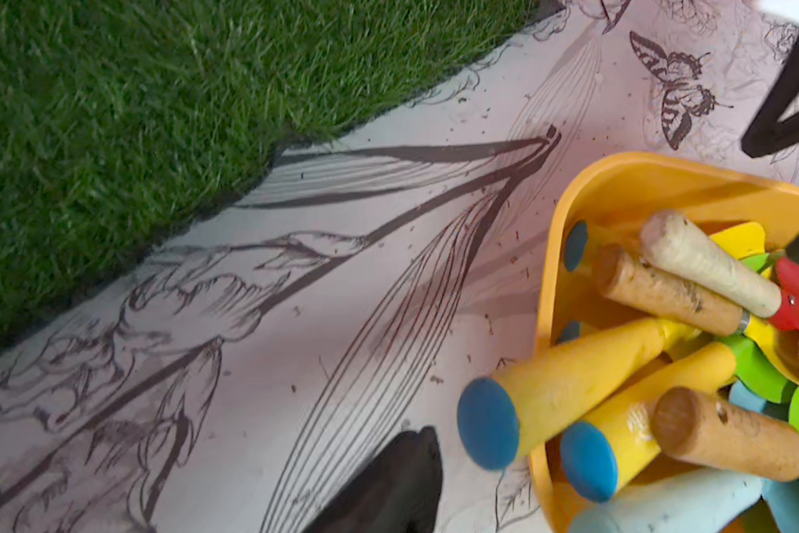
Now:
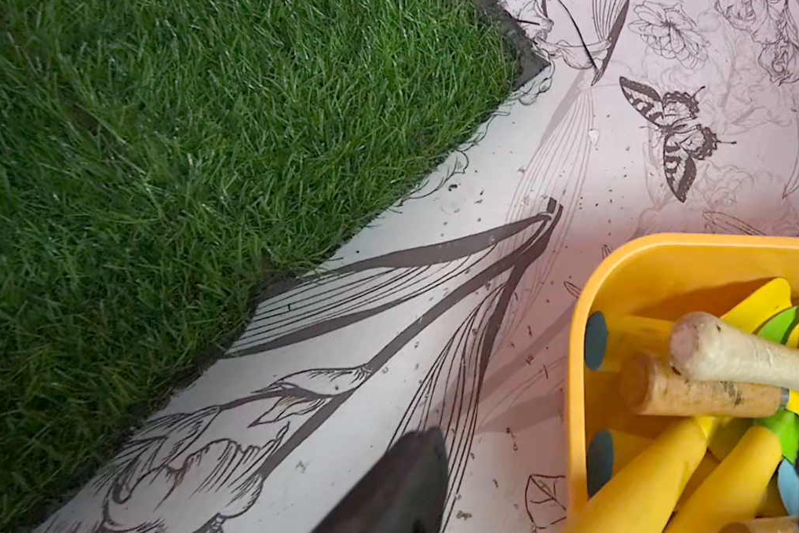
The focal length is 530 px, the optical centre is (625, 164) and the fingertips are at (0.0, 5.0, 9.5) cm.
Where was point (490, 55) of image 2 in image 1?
out of view
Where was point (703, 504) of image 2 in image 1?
[654, 383]
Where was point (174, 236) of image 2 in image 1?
[210, 86]
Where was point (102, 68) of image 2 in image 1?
out of view
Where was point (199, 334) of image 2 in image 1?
[222, 175]
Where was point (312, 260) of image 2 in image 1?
[329, 131]
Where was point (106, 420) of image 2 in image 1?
[133, 231]
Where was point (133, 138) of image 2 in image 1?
out of view
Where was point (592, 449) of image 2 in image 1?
[559, 326]
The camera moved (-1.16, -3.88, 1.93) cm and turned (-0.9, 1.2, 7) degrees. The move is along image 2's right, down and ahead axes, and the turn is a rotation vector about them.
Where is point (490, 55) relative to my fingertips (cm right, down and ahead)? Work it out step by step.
In image 1: out of view, so can't triangulate
Estimated depth: about 30.1 cm
Right of the camera: about -7.6 cm
Down from the camera: about -5.8 cm
From the fingertips = (right, down, depth) - fingertips = (-7.6, -5.8, 30.1) - (0.0, 5.0, 9.5) = (-7.6, -10.8, 20.6) cm
Between the fingers? no
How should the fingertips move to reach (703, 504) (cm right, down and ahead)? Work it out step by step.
In image 1: (654, 383)
Lens distortion: small
With the camera's turn undone = (654, 383) rotated by (0.9, -1.2, -7) degrees = (669, 369)
Shift in y = 369 - 504 = -135 px
Pixels from centre = 369 - 164 = 205 px
Depth = (focal length * move down - pixels from centre * move ahead) / shift = (530 * (-3.88) - 205 * 1.93) / (-135) = (-2056.4 - 395.65) / (-135) = -2452.05 / (-135) = 18.2 cm
Right of the camera: about 2.7 cm
Down from the camera: about 11.0 cm
From the fingertips = (right, down, depth) - fingertips = (2.7, 11.0, 18.2) - (0.0, 5.0, 9.5) = (2.7, 6.0, 8.7) cm
Between the fingers? no
